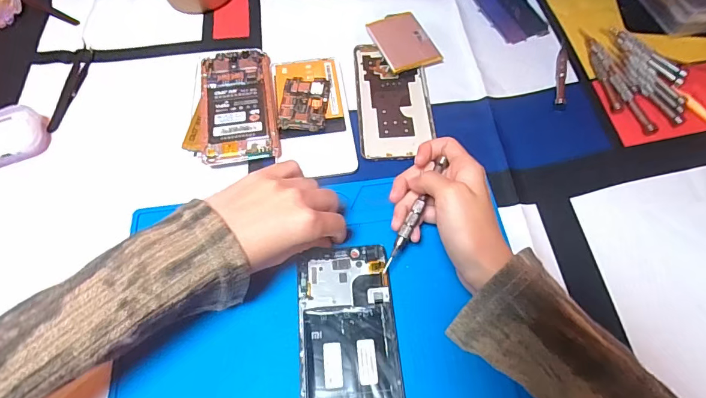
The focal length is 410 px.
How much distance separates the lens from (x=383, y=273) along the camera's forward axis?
1.068ft

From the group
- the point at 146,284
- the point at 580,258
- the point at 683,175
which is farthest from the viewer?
the point at 683,175

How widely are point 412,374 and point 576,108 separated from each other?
0.312m

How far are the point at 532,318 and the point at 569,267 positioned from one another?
105 millimetres

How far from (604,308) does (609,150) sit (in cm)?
16.2

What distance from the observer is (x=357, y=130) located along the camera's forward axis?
405 mm

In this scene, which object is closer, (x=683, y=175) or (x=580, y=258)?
(x=580, y=258)

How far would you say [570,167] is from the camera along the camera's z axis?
388mm

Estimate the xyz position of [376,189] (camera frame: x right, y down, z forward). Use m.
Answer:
(0.022, -0.009, 0.374)

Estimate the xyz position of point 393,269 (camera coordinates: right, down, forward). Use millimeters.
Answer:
(34, 58, 341)

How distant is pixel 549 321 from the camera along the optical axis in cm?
25.4

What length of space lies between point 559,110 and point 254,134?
308 mm

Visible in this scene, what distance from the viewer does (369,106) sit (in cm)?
42.1

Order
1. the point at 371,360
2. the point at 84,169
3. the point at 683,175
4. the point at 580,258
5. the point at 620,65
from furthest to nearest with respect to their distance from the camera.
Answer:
the point at 84,169
the point at 620,65
the point at 683,175
the point at 580,258
the point at 371,360

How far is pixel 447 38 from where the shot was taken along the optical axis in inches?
18.05

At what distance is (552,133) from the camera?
40.3 centimetres

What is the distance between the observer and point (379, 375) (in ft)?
0.972

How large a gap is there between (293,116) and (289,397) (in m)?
0.252

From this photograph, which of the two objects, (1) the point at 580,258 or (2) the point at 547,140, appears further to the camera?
(2) the point at 547,140

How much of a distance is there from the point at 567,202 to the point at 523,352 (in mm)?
158

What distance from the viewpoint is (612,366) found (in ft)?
0.798

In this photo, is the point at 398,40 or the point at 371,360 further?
the point at 398,40

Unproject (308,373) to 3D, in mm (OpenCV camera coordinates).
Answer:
(-32, 127, 297)
